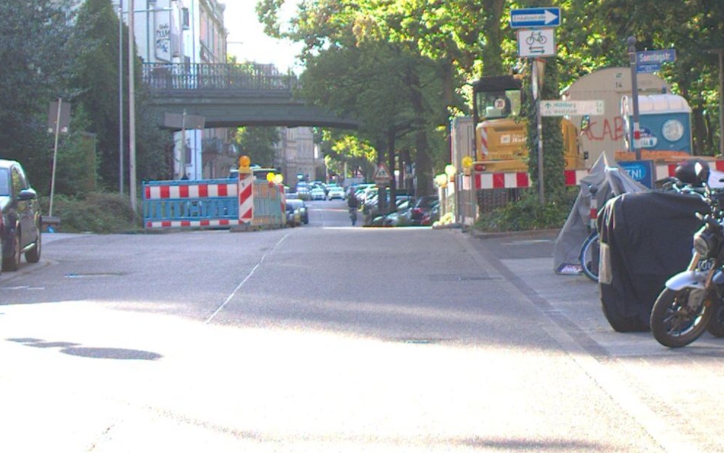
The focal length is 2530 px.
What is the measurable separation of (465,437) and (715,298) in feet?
18.7

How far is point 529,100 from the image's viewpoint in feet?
153

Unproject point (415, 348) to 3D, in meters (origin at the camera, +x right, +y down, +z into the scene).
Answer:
(0.40, 0.91, 18.99)

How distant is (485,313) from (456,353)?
4.39 meters

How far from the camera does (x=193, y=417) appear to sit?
13.9m

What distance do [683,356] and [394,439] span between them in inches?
222

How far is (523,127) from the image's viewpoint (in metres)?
46.3

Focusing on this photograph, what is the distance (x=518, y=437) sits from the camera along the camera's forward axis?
1325 cm

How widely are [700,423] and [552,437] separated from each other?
122 cm

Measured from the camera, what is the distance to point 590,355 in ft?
60.9

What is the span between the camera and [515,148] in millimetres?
46323

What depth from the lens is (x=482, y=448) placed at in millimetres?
12695

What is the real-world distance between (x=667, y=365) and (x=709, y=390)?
1.80 metres

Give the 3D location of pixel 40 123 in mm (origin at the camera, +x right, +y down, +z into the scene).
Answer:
(-7817, -2486, 61522)

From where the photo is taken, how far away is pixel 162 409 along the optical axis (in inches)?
568

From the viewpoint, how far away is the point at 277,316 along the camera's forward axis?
22.4m

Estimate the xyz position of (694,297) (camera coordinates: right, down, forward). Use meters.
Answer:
(2.42, 0.52, 18.47)
